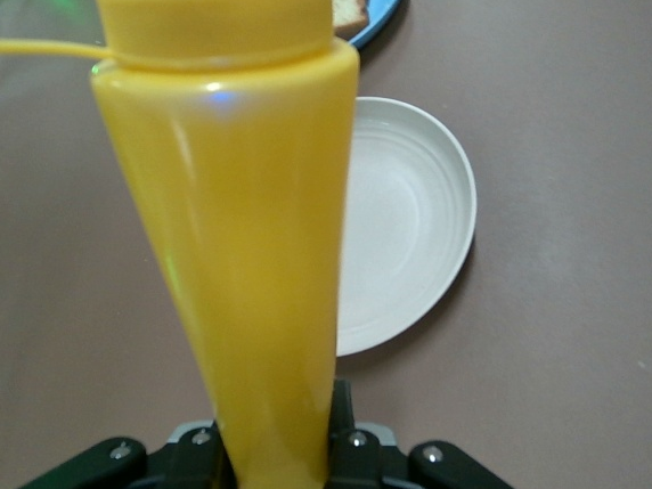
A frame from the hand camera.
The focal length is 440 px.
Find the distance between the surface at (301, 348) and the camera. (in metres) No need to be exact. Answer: 0.09
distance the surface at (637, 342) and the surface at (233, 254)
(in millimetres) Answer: 251
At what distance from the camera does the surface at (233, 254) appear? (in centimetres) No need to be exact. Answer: 7
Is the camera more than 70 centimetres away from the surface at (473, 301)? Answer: nope
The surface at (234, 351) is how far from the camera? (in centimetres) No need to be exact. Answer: 8
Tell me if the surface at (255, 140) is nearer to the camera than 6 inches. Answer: yep
